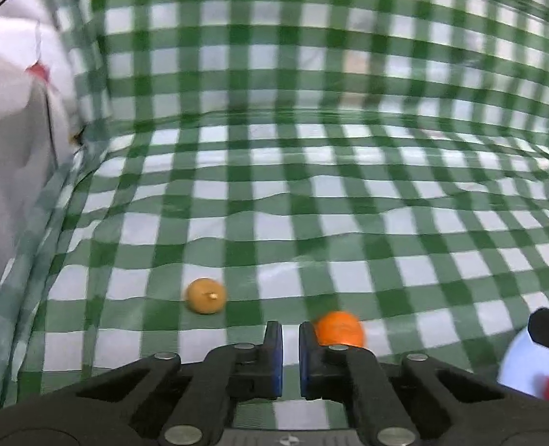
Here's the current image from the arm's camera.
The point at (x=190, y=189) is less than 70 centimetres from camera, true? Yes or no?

yes

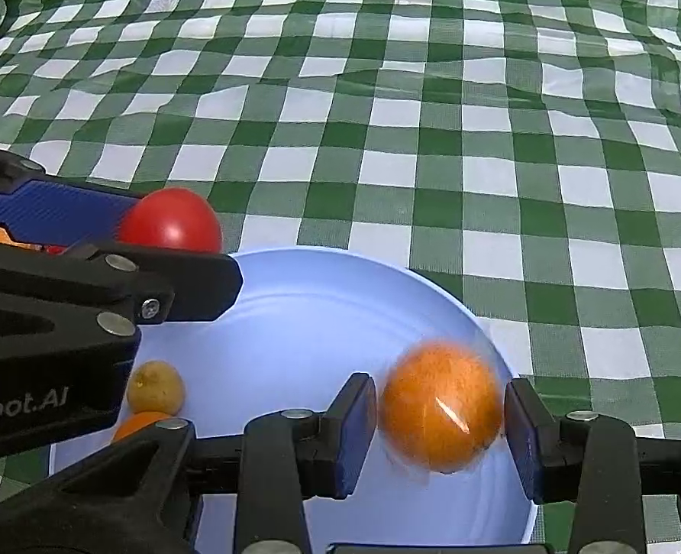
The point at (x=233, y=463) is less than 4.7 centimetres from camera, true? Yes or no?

no

